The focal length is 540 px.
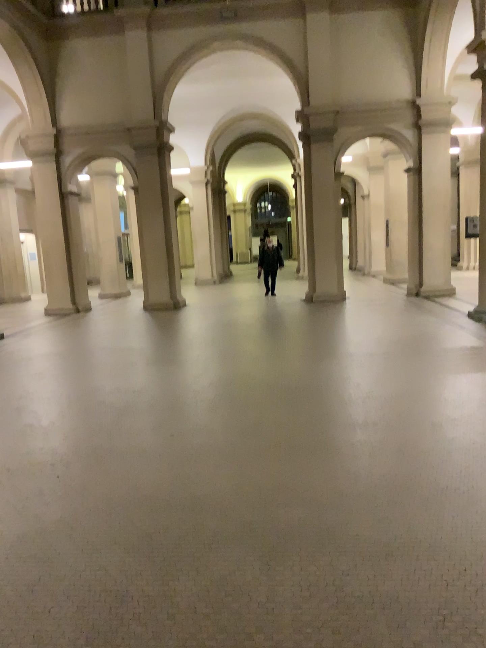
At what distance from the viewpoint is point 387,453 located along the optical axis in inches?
155

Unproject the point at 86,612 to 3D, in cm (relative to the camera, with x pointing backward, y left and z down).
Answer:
(-239, 69, 131)

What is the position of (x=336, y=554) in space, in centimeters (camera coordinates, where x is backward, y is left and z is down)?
(-275, -48, 121)

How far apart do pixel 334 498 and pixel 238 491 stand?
62 centimetres

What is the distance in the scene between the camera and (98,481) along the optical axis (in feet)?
12.3

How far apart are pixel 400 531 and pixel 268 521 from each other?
0.73m

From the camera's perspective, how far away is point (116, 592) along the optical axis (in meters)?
2.53

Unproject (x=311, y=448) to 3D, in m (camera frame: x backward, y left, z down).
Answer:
(-4.14, -0.53, 1.01)

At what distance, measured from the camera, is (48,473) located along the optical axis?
3.94 metres

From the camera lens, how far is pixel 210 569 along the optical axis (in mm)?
2680

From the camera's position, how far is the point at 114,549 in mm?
2908

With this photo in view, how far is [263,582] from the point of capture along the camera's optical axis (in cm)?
255

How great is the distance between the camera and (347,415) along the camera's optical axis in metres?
4.78

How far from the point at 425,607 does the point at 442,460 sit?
5.13 feet

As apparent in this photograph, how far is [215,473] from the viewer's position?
3771 millimetres
